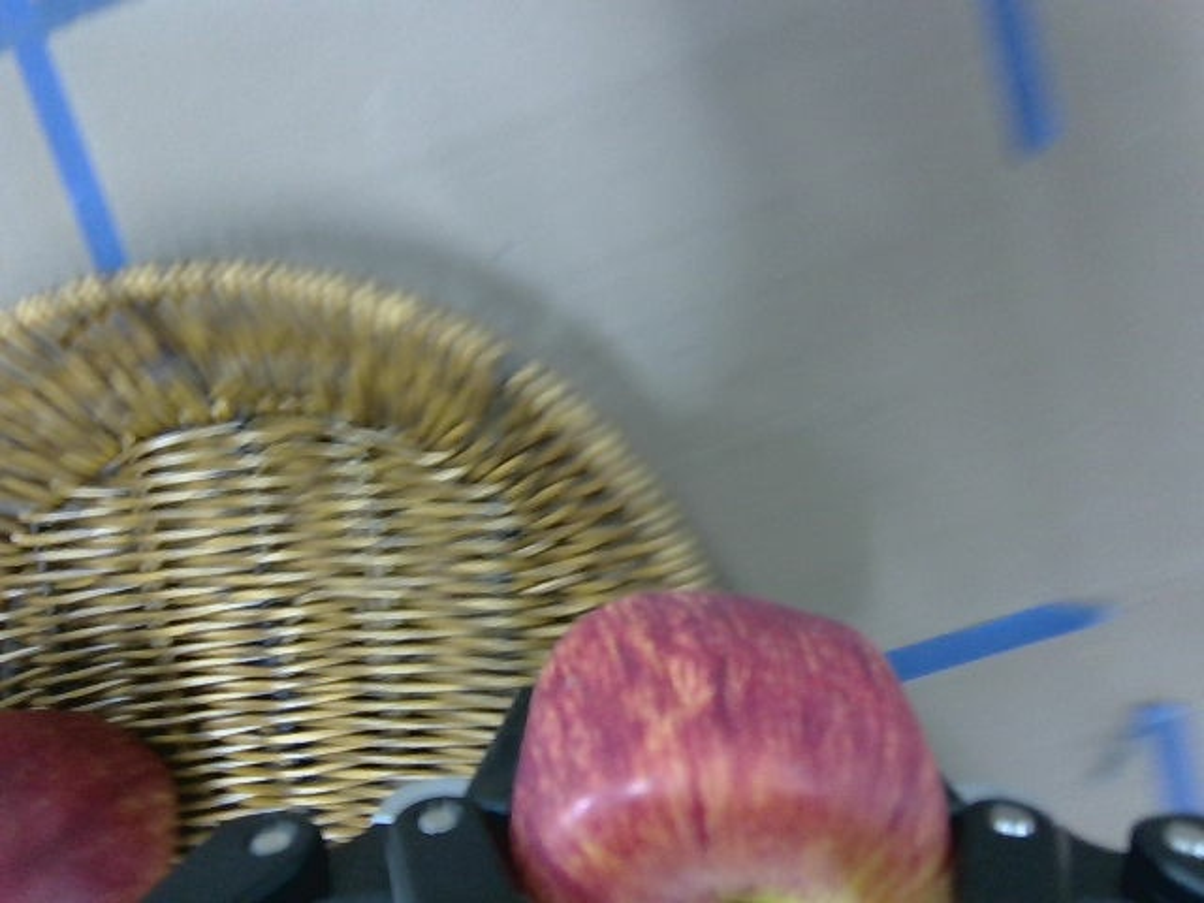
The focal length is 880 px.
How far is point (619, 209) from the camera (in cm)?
24.0
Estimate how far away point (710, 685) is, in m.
0.11
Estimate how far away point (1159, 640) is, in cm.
25.0
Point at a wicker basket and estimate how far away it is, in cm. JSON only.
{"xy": [307, 522], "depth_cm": 24.6}
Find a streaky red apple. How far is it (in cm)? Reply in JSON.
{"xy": [725, 747], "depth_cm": 10.5}
